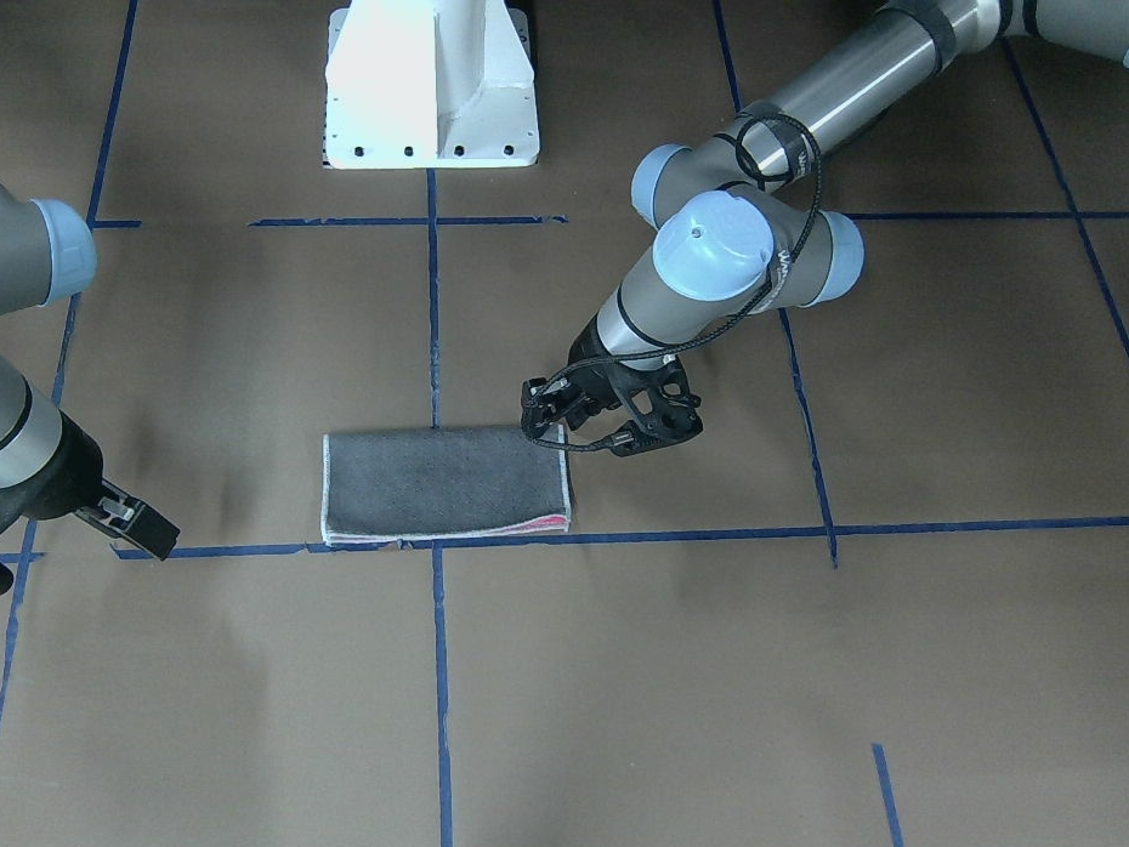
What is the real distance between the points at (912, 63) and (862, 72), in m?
0.050
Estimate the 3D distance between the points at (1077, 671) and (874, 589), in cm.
20.1
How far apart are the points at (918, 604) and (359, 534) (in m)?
0.556
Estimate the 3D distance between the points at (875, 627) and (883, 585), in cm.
4.7
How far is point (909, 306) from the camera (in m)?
0.974
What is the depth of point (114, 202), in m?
0.982
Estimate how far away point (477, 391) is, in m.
0.904
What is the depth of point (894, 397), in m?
0.924
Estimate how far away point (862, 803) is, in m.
0.746
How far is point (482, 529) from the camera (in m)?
0.834
